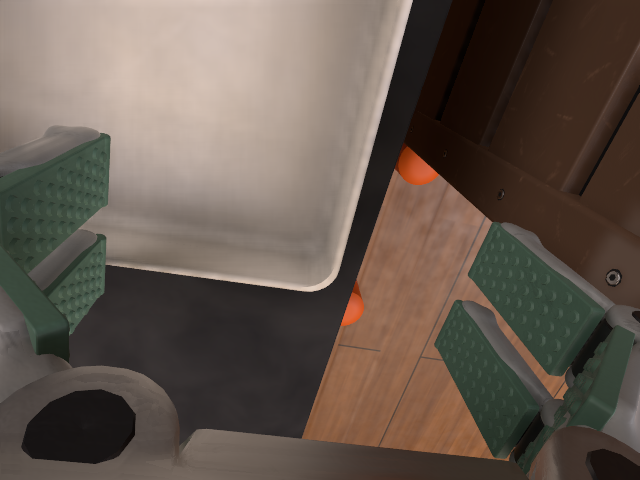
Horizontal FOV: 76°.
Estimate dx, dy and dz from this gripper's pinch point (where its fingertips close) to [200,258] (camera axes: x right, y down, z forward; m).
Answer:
(-0.034, 0.001, 0.012)

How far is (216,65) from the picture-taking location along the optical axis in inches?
5.10

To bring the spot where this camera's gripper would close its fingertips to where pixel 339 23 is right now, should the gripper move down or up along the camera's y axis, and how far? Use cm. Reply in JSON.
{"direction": "up", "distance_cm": 7.2}

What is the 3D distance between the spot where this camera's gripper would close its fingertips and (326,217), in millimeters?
30

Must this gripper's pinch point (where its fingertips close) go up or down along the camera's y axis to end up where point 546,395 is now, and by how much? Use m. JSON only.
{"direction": "down", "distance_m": 0.036}

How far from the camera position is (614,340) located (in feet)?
0.254

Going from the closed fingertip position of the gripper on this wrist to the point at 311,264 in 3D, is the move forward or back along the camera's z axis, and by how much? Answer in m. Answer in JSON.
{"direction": "forward", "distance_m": 0.023}

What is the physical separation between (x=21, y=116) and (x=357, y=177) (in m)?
0.109

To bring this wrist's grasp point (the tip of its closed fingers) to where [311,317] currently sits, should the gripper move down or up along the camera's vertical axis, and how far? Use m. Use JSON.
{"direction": "down", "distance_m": 0.029}

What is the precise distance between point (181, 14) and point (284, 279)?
0.088 m

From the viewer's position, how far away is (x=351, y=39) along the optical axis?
13.0 cm

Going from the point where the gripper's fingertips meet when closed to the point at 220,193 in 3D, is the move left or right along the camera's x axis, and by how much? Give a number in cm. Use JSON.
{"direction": "left", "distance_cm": 2.9}

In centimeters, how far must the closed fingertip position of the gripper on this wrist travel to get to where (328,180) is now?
3.5

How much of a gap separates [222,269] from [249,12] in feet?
0.263

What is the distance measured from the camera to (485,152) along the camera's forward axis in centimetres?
22.6

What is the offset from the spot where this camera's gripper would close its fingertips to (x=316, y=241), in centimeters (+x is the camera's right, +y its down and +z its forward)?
(0.5, -0.4, 3.0)

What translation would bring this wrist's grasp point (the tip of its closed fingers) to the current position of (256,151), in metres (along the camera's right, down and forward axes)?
(-0.015, -0.036, 0.014)

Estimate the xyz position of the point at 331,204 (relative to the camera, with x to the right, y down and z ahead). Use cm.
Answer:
(0.4, -1.3, 15.1)

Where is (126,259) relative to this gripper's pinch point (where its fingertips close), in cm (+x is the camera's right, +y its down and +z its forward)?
(-5.5, 0.1, 0.2)

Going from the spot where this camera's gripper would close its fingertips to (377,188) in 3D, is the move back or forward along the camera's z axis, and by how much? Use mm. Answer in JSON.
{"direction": "forward", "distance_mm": 27}
